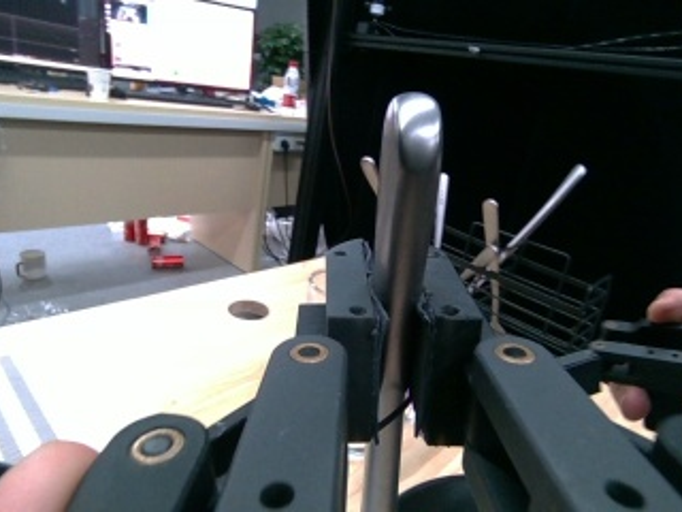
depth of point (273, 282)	0.63 m
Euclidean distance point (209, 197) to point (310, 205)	0.46 m
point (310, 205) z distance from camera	1.69 m
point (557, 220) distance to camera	1.21 m
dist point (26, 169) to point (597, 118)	1.58 m
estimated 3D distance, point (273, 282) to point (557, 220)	0.88 m
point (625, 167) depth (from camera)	1.07 m
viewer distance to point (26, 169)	1.37 m
